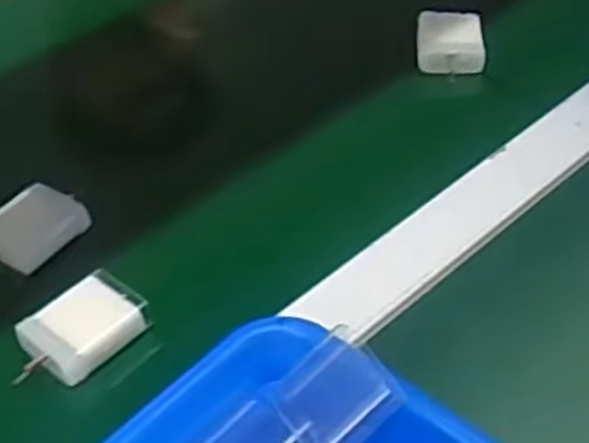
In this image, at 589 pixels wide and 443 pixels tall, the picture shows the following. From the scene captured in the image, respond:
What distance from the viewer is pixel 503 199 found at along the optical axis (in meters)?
0.477

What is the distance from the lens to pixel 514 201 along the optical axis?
0.475 meters

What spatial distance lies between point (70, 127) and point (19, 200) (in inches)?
26.59

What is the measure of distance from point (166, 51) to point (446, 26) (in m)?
0.605

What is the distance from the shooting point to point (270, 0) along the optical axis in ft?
3.484

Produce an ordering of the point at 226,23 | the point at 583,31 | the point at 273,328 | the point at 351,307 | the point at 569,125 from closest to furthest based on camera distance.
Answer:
1. the point at 273,328
2. the point at 351,307
3. the point at 569,125
4. the point at 583,31
5. the point at 226,23

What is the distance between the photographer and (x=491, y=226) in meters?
0.458

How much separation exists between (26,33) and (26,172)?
0.184 meters

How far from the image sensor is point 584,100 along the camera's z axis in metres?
0.524

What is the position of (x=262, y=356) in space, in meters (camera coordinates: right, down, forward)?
(-0.014, 0.060, 0.383)

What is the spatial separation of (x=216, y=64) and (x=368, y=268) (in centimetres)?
71.8

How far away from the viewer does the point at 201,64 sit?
1.111m

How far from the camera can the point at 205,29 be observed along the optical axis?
1.095 metres

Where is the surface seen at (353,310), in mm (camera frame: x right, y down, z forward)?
(29, 44, 424)

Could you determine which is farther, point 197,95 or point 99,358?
point 197,95

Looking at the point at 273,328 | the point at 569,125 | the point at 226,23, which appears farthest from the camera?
the point at 226,23

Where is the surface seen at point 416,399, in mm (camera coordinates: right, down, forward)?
(51, 75, 359)

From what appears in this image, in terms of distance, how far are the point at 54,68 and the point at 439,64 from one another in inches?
26.91

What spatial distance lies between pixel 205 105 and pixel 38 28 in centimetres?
22.0

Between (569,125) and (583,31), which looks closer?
(569,125)

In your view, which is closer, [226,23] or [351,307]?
[351,307]

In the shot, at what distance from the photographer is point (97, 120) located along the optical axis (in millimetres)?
1140

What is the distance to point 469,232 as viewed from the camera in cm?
45.5
